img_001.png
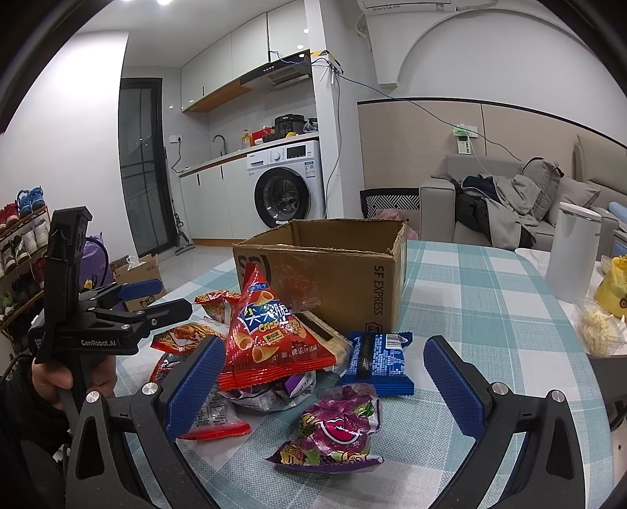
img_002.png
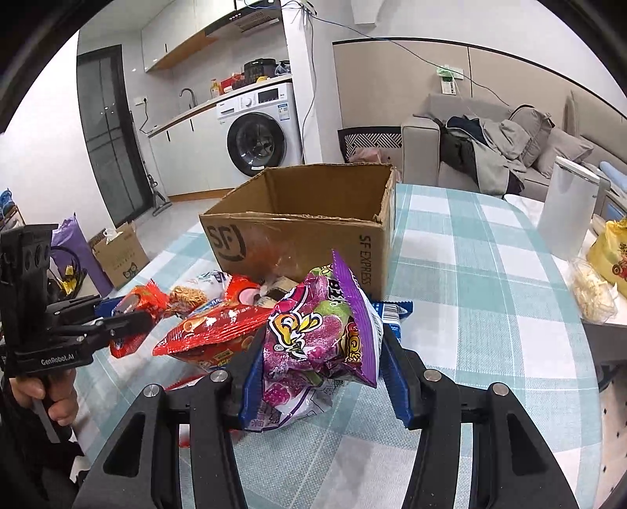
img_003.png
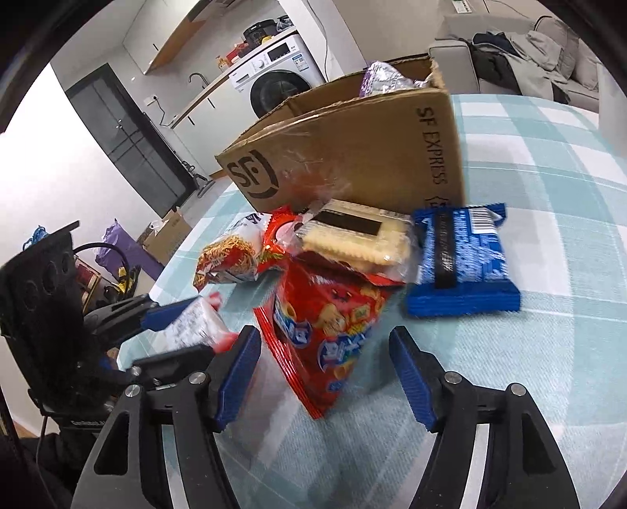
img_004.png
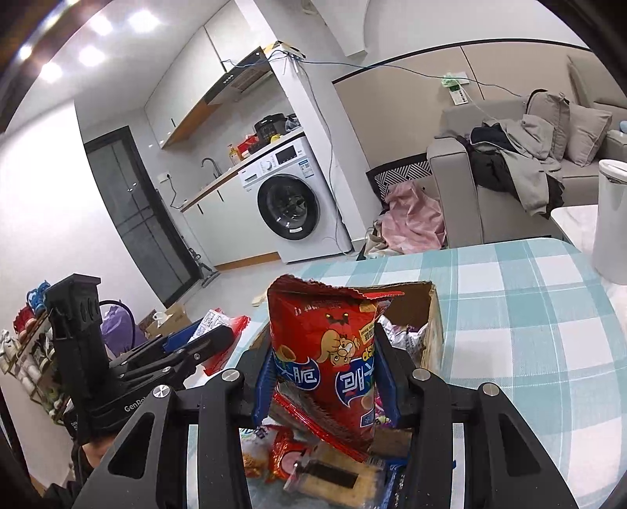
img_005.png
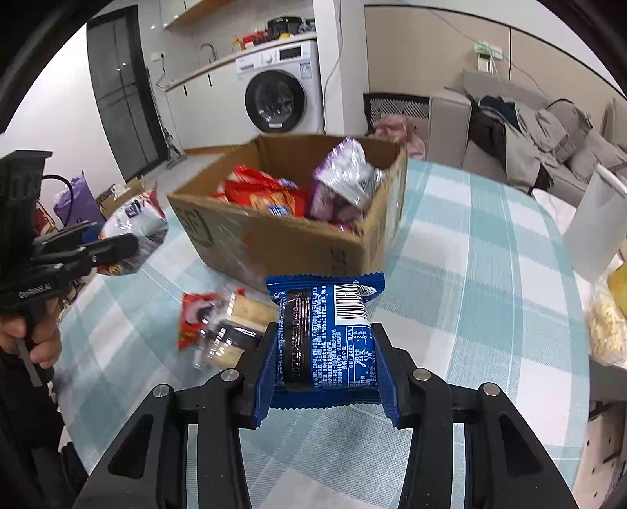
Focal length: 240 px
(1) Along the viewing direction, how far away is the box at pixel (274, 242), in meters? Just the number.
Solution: 0.167
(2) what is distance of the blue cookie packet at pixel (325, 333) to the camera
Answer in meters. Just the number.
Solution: 0.108
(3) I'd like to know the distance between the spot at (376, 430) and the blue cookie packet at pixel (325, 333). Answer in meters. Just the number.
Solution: 0.109
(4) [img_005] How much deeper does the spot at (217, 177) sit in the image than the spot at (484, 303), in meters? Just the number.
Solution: 0.044
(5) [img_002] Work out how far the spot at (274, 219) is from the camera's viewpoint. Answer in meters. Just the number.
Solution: 0.217
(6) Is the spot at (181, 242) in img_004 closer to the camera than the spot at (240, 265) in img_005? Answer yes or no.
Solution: No
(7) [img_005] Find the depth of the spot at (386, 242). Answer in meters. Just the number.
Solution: 0.218
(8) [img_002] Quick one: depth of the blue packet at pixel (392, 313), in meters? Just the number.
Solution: 0.212
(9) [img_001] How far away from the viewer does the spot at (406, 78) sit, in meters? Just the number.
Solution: 1.737
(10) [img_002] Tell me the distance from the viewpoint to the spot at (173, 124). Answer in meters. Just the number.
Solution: 1.747
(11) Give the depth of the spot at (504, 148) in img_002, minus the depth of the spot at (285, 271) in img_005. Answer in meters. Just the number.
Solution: 0.761
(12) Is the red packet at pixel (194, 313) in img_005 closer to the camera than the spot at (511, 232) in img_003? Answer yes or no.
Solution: No
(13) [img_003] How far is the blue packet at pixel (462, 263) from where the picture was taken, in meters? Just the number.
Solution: 0.120
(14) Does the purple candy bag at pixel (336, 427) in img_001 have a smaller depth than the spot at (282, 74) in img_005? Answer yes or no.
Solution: Yes
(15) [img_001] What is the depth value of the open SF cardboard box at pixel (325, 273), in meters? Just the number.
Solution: 0.258
